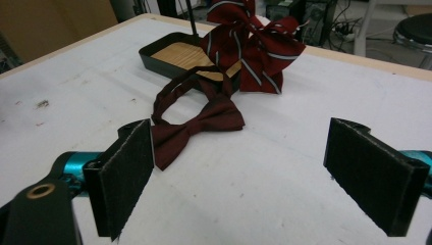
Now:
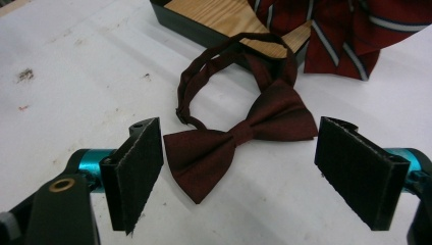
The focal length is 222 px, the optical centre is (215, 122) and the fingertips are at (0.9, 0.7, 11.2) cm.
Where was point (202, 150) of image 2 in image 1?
[166, 135]
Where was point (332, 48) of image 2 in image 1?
[256, 74]
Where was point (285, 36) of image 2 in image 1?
[228, 70]
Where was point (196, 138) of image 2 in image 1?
[162, 128]
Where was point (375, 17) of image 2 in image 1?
[270, 53]
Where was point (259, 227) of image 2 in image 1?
[202, 181]
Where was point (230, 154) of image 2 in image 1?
[185, 138]
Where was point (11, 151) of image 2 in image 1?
[28, 151]
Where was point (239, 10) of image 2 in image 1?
[201, 57]
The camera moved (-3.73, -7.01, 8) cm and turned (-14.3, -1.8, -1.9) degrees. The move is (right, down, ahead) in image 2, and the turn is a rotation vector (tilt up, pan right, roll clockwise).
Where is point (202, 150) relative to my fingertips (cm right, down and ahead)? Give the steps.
Same point in image 1: (166, 135)
Lens distortion: small
Corrected for the turn = (166, 135) rotated by (14.3, 1.8, 1.9) degrees = (173, 78)
Shift in y = 78 - 150 = -72 px
Pixels from centre = 78 - 122 = -44 px
Depth = (focal length * move down - pixels from centre * move ahead) / shift = (222 * (-7.01) - (-44) * 8) / (-72) = (-1556.22 - (-352)) / (-72) = -1204.22 / (-72) = 16.7 cm
Right of the camera = (x - centre x) * depth / focal length = (202 - 215) * 16.7 / 222 = -1.0 cm
Down from the camera = (y - centre y) * depth / focal length = (150 - 122) * 16.7 / 222 = 2.1 cm
Offset = (right, down, depth) - fingertips = (-1.0, 2.1, 16.7) - (0.9, 0.7, 11.2) = (-1.9, 1.4, 5.5) cm
Between the fingers? no
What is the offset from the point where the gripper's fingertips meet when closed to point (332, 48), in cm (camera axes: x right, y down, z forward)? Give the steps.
Same point in image 1: (256, 74)
Lens distortion: small
Corrected for the turn = (256, 74) rotated by (14.3, 1.8, 1.9) degrees = (270, 12)
Shift in x = 270 - 332 = -62 px
Pixels from centre = 270 - 215 = 55 px
Depth = (focal length * move right - pixels from centre * move ahead) / shift = (222 * (-3.73) - 55 * 8) / (-62) = (-828.06 - 440) / (-62) = -1268.06 / (-62) = 20.5 cm
Right of the camera = (x - centre x) * depth / focal length = (332 - 215) * 20.5 / 222 = 10.8 cm
Down from the camera = (y - centre y) * depth / focal length = (48 - 122) * 20.5 / 222 = -6.8 cm
Offset = (right, down, depth) - fingertips = (10.8, -6.8, 20.5) - (0.9, 0.7, 11.2) = (9.9, -7.5, 9.3) cm
Between the fingers? no
